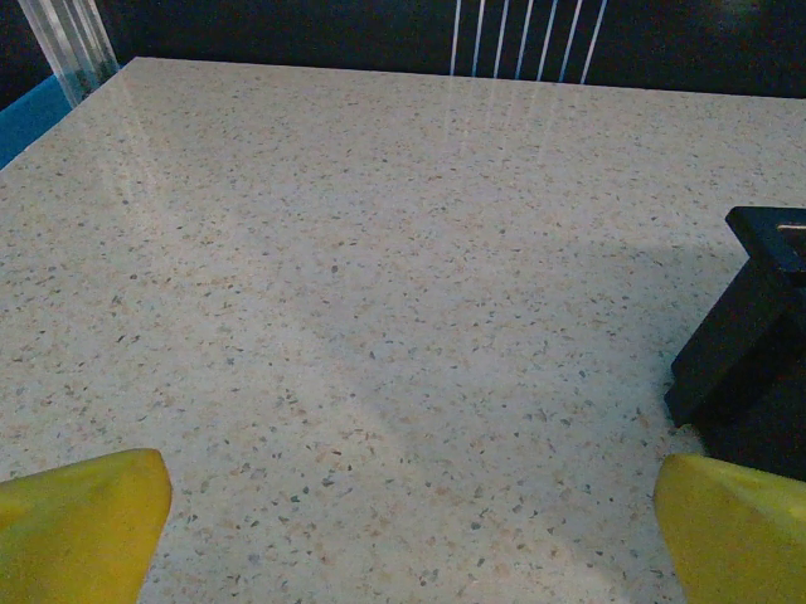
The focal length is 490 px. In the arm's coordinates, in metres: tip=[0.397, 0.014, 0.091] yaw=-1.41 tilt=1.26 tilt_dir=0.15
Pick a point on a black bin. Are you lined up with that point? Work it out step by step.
Black bin: pixel (739, 370)
Going straight down, the gripper lands at: (396, 596)
Offset right in the picture ~ 0.107 m
Offset up in the picture ~ 0.056 m
Picture right, in the arm's axes = (cos(yaw), sin(yaw)) = (cos(-1.41), sin(-1.41)) = (0.160, -0.987)
Picture up, in the arm's axes = (-sin(yaw), cos(yaw)) = (0.987, 0.160)
Move = offset right * picture right + offset up * picture up = 0.107 * (0.160, -0.987) + 0.056 * (0.987, 0.160) = (0.072, -0.097) m
New position = tip + move = (0.397, 0.014) + (0.072, -0.097) = (0.469, -0.083) m
Length of the move = sqrt(0.072**2 + (-0.097)**2) = 0.121 m
Lined up (within 0.02 m)? 0.121 >= 0.02, so no
